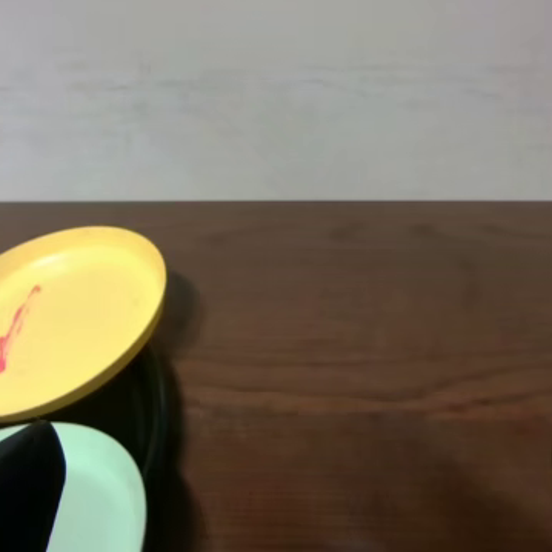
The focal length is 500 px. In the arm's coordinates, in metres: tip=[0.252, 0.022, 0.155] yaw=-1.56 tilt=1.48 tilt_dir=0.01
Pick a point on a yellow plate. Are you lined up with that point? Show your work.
Yellow plate: at (37, 320)
Where the gripper would land, going straight down: below the image
Offset right in the image ≈ -0.198 m
Offset up in the image ≈ 0.242 m
Image right, in the arm's axes = (cos(yaw), sin(yaw)) = (cos(-1.56), sin(-1.56)) = (0.011, -1.000)
Image up, in the arm's axes = (-sin(yaw), cos(yaw)) = (1.000, 0.011)
Move = offset right × image right + offset up × image up = -0.198 × (0.011, -1.000) + 0.242 × (1.000, 0.011) = (0.240, 0.201) m
New position = tip + move = (0.252, 0.022) + (0.240, 0.201) = (0.492, 0.223) m
Distance to move = √(0.240² + 0.201²) = 0.313 m
Lined up (within 0.02 m)? 0.313 ≥ 0.02, so no
